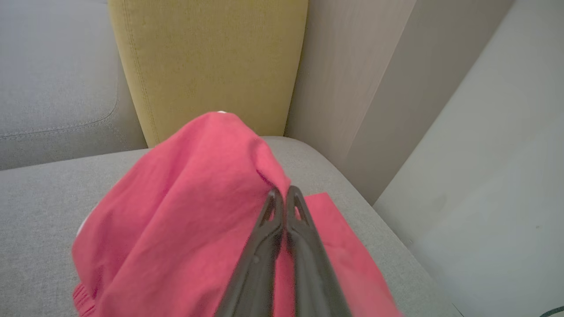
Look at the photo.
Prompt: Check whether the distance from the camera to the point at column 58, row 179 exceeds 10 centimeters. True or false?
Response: true

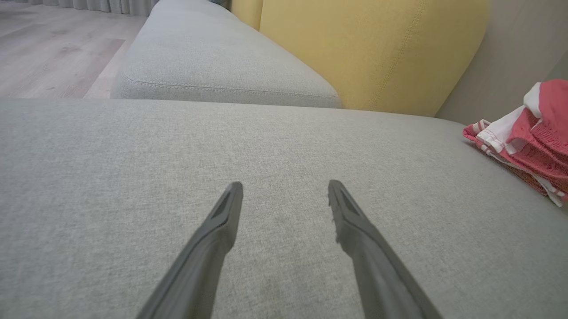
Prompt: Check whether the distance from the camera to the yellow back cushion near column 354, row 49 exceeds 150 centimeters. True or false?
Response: false

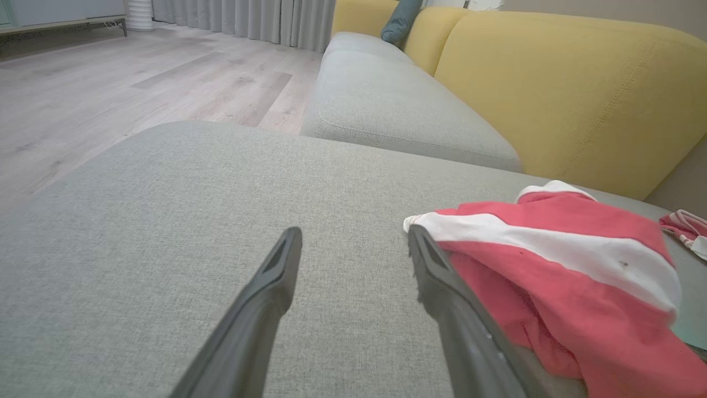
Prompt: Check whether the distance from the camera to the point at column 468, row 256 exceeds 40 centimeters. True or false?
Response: false

